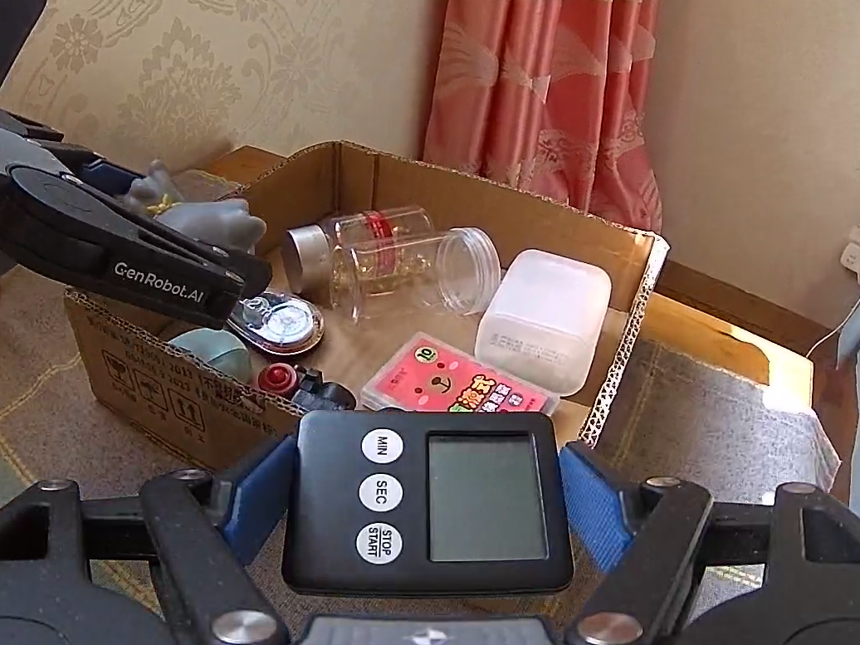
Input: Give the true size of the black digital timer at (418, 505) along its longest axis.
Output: I'd put the black digital timer at (418, 505) at 0.06 metres.
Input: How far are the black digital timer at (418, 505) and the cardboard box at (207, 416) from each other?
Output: Straight line: 0.17 metres.
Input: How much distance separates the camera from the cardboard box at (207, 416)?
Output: It's roughly 0.26 metres from the lens.
